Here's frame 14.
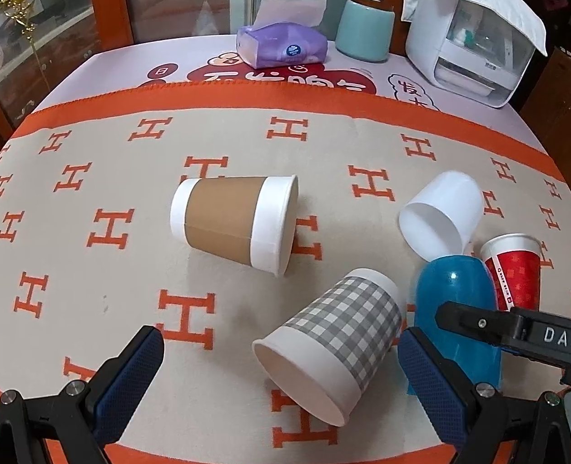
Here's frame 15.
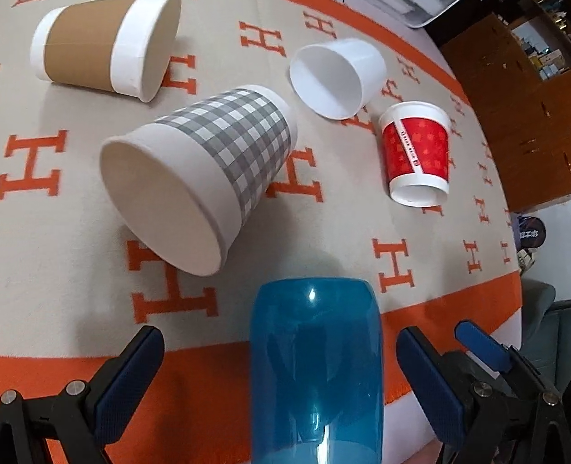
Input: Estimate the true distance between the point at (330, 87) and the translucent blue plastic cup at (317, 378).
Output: 0.209 m
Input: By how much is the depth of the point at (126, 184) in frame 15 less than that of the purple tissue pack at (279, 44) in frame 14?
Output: 0.276 m
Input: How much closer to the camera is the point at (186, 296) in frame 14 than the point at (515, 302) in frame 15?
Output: 0.180 m
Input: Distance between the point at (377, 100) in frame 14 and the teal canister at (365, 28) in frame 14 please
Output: 0.193 m
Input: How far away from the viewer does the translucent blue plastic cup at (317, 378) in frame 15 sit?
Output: 0.103 m
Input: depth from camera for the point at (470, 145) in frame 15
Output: 0.419 m
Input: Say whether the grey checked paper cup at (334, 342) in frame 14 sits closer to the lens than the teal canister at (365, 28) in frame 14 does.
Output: Yes
